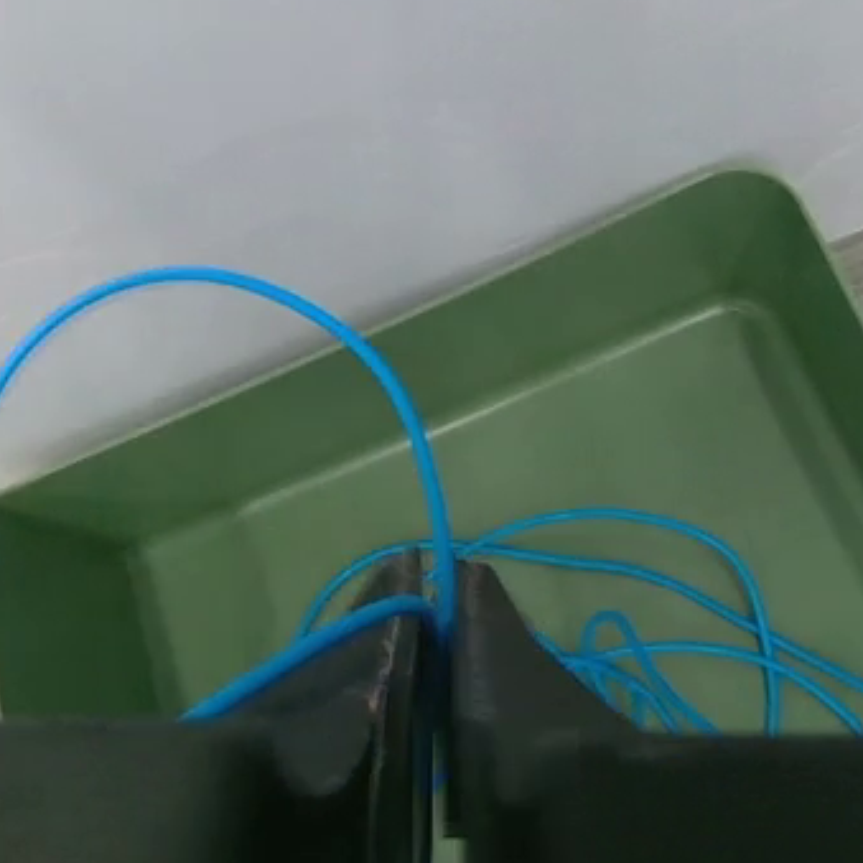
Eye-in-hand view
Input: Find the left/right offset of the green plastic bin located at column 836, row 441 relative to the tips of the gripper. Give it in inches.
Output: 3.7 inches right
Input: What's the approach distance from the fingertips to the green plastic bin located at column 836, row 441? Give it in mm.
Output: about 78 millimeters
